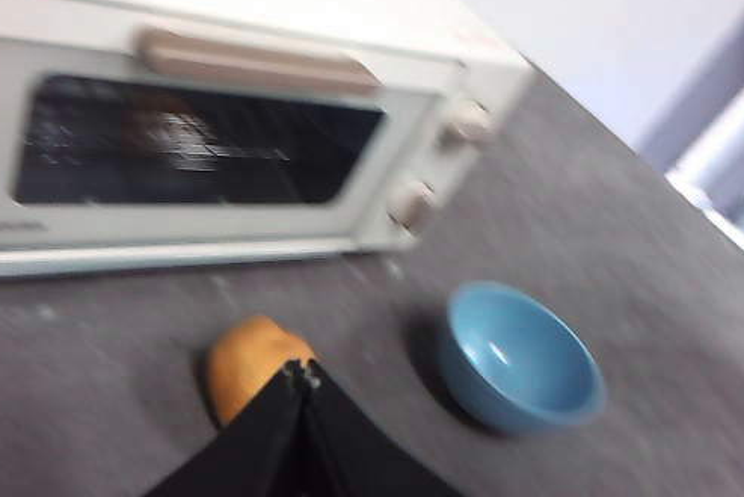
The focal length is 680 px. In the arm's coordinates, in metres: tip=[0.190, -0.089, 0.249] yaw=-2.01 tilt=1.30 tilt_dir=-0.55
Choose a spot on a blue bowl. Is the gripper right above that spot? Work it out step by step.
Blue bowl: at (516, 367)
Where the gripper would land: below the picture
Offset right in the picture: about 0.259 m
Offset up in the picture: about 0.281 m
Picture right, in the arm's axes = (cos(yaw), sin(yaw)) = (cos(-2.01), sin(-2.01)) = (-0.425, -0.905)
Picture up, in the arm's axes = (-sin(yaw), cos(yaw)) = (0.905, -0.425)
Move = offset right * picture right + offset up * picture up = 0.259 * (-0.425, -0.905) + 0.281 * (0.905, -0.425) = (0.144, -0.354) m
New position = tip + move = (0.190, -0.089) + (0.144, -0.354) = (0.334, -0.443) m
Distance to move = sqrt(0.144^2 + (-0.354)^2) = 0.382 m
Lined up (within 0.02 m)? 0.382 >= 0.02, so no
